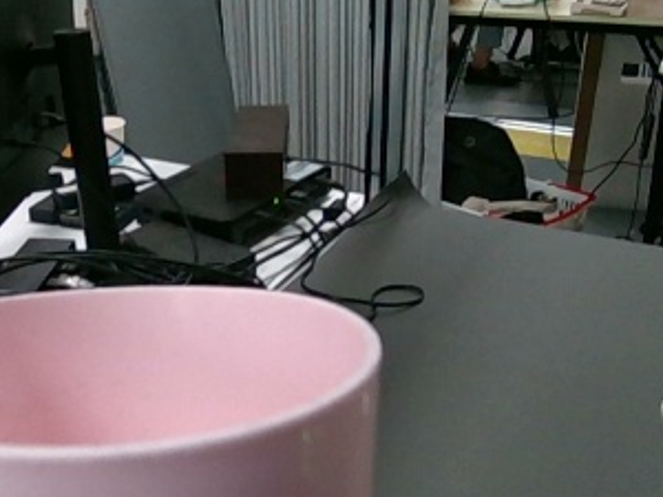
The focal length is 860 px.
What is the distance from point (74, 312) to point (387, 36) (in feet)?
3.72

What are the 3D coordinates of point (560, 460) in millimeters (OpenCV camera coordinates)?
(196, 185, 784)

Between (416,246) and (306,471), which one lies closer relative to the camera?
(306,471)

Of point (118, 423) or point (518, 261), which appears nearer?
point (118, 423)

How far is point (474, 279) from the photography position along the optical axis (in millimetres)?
1091

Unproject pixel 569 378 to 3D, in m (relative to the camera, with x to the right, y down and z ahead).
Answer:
(0.233, 0.130, 0.899)

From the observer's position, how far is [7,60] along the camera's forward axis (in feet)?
2.88

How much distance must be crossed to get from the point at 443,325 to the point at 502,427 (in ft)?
0.61

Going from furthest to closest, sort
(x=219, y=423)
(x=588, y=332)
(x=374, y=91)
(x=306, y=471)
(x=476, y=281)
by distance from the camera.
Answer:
(x=374, y=91)
(x=476, y=281)
(x=588, y=332)
(x=219, y=423)
(x=306, y=471)

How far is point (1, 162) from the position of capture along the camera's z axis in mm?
873

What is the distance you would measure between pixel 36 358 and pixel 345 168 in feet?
4.12

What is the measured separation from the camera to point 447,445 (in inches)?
31.49

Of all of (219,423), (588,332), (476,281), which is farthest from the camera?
(476,281)

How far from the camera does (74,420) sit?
137 mm

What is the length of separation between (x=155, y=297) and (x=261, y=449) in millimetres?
61

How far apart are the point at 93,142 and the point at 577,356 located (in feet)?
1.88

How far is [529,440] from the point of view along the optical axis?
80.8 cm

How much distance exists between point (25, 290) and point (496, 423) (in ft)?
1.73

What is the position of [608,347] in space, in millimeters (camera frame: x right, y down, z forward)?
(287, 105, 953)

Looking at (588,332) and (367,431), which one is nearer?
(367,431)

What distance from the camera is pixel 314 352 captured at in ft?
0.42

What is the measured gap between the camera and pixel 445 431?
32.15 inches

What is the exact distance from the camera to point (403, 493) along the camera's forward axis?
73.9 centimetres
